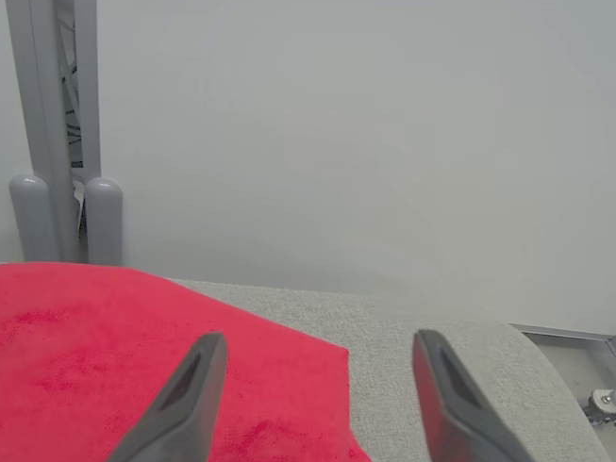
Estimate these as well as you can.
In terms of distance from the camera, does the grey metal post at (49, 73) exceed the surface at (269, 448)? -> yes
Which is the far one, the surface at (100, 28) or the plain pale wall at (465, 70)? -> My answer is the plain pale wall at (465, 70).
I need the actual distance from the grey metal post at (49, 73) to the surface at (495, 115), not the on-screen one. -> 0.464 metres or so.
